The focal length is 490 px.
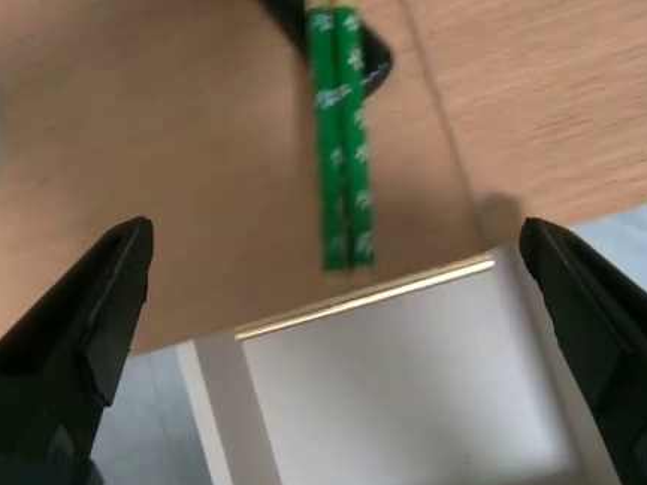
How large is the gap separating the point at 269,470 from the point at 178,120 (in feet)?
1.378

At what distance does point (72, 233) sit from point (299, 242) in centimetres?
8.0

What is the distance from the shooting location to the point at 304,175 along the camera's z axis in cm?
15.9

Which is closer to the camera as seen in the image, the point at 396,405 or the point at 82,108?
the point at 82,108

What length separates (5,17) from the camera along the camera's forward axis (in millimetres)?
182

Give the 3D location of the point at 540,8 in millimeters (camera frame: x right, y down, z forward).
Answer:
(66, -72, 152)

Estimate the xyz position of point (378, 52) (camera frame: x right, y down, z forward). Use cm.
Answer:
(1.7, -6.1, 15.6)

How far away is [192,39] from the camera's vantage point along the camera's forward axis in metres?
0.169

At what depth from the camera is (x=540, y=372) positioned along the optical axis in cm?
50.6

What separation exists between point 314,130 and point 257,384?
421 mm

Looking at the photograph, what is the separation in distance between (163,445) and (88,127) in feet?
2.932

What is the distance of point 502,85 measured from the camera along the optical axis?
15.1 cm

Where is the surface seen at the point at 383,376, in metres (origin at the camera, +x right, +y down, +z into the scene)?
(0.062, 0.141, 0.512)

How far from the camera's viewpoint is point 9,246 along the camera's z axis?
168 mm

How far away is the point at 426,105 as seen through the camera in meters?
0.154

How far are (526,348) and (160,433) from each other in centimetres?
71.4

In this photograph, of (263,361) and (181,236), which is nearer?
(181,236)

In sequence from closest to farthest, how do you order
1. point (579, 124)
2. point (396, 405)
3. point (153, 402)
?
point (579, 124), point (396, 405), point (153, 402)

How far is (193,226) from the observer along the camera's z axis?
0.529 feet

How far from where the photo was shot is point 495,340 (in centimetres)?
50.7

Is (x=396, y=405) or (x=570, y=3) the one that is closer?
(x=570, y=3)

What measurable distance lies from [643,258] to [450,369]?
0.513 meters

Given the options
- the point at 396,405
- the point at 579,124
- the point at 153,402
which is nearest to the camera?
the point at 579,124
